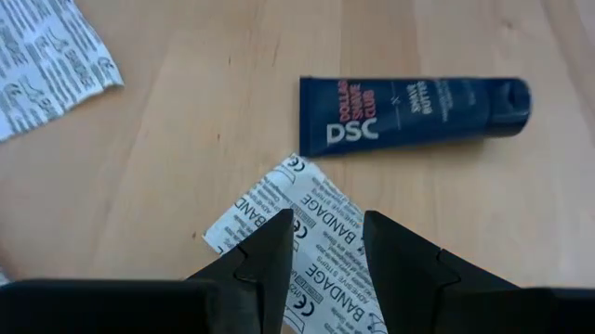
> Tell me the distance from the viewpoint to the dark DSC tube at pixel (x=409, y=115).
about 13.5 cm
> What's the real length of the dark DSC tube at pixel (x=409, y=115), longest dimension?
about 10.3 cm
